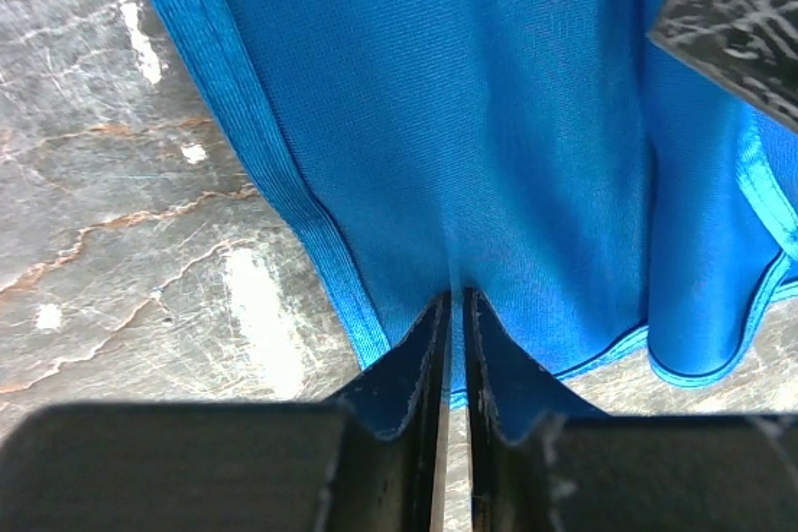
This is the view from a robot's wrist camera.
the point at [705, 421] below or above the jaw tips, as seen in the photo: below
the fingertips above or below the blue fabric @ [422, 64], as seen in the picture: below
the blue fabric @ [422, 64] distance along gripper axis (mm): 10
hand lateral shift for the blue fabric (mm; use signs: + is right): -6
